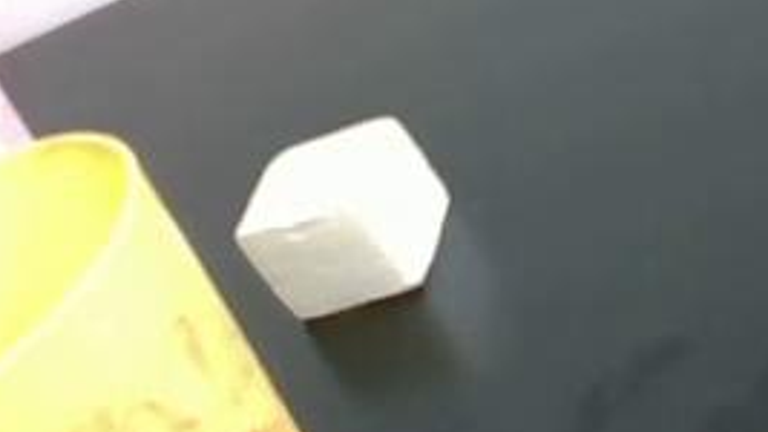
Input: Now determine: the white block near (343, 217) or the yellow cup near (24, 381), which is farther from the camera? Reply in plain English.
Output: The white block is the more distant one.
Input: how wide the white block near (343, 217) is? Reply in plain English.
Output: I'd estimate 4.1 cm.
